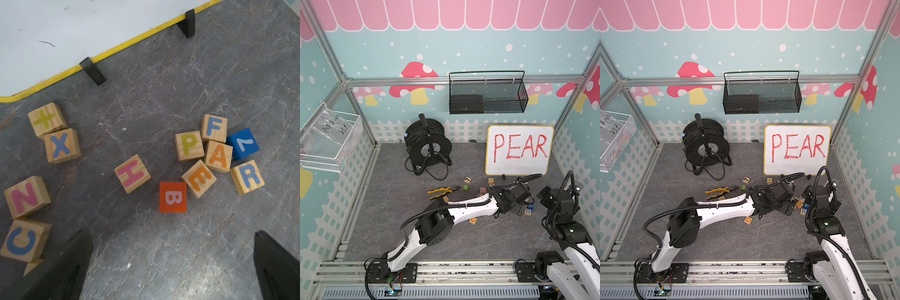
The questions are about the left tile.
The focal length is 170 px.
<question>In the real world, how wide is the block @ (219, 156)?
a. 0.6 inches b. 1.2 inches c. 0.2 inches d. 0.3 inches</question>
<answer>b.</answer>
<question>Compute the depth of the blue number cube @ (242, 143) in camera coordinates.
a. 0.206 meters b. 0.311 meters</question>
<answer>a.</answer>
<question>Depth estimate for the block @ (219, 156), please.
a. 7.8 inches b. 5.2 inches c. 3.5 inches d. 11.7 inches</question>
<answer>a.</answer>
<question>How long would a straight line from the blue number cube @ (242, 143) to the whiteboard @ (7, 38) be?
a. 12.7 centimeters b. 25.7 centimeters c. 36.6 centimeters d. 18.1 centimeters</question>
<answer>b.</answer>
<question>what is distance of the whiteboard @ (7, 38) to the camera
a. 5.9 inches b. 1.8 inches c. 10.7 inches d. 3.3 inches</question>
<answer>a.</answer>
